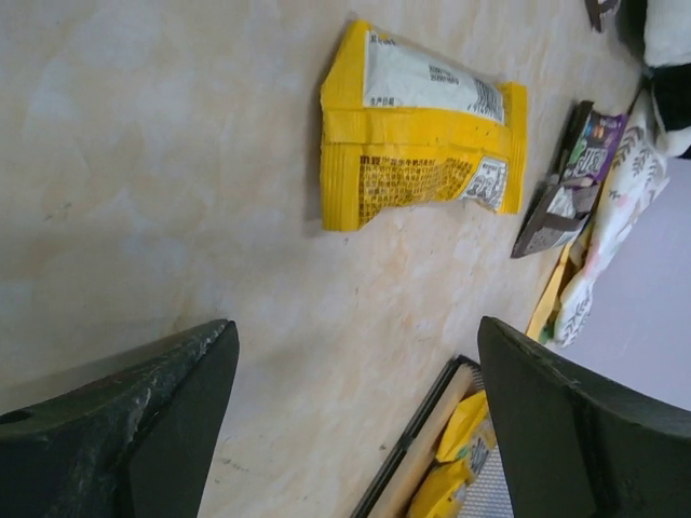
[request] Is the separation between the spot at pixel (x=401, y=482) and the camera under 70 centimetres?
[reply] Yes.
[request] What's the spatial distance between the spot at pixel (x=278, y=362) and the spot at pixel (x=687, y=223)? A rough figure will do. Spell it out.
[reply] Sixty-five centimetres.
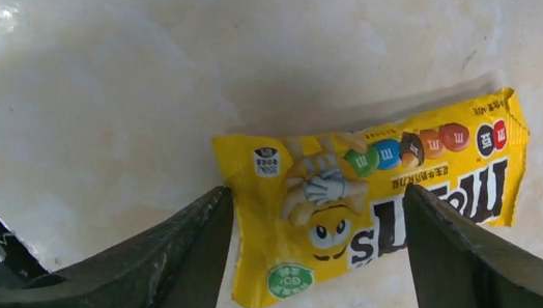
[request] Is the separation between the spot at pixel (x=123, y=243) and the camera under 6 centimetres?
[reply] No.
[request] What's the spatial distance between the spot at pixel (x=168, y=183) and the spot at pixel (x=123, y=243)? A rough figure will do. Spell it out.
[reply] Five centimetres.
